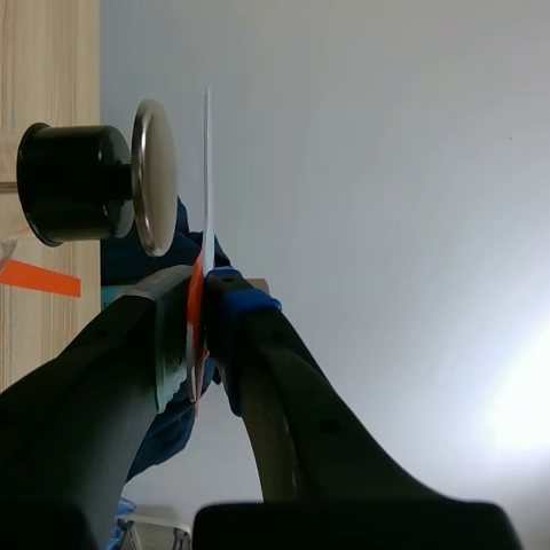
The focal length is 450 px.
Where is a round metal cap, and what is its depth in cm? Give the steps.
Location: (151, 148)
Endpoints: (151, 101), (157, 255)
Apparent span = √((157 - 151)² + (255 - 101)²) = 154 px
Real span ≈ 4.7 cm
Depth = focal length · real span / apparent span = 450 · 4.7 / 154 = 13.7 cm
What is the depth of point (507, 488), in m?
1.702
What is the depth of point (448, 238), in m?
1.066
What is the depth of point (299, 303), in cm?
118.2
